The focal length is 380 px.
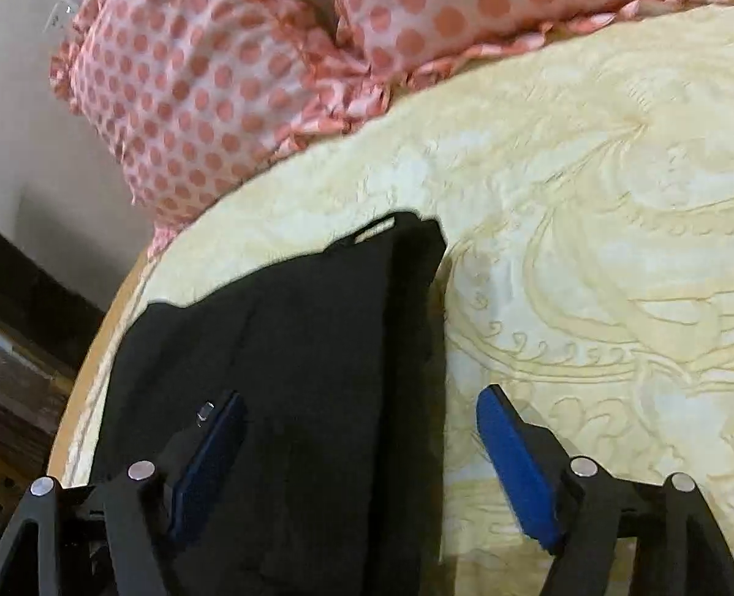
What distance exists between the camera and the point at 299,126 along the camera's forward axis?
1.268 ft

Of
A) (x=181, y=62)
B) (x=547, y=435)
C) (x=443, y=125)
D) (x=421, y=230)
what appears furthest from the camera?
(x=181, y=62)

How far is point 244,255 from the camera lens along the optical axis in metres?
0.331

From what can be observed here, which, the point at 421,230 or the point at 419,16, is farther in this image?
the point at 419,16

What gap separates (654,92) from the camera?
0.143 m

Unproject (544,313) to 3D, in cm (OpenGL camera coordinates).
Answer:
(6.6, -0.6, -13.0)

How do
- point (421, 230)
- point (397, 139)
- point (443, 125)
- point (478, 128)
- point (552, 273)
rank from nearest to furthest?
point (552, 273), point (421, 230), point (478, 128), point (443, 125), point (397, 139)

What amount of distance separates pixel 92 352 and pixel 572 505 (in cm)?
79.5

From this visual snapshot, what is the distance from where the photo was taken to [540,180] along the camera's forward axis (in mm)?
168

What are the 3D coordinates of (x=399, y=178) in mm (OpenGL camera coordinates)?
(22, 80, -245)

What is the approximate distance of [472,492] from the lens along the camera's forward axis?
105 mm

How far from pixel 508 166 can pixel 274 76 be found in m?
0.320

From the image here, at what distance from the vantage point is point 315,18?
1.257 ft

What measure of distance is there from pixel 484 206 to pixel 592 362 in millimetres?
100

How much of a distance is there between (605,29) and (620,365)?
28.2 cm

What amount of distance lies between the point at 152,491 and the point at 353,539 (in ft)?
0.222

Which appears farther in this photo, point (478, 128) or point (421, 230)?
point (478, 128)

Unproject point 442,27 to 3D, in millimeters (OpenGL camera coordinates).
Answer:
(68, 243, -273)

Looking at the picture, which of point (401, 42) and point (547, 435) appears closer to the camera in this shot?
point (547, 435)

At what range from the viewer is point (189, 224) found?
573mm

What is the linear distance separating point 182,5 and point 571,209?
19.21 inches

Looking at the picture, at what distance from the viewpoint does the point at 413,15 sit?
10.74 inches

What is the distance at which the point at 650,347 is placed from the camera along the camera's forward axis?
96 millimetres
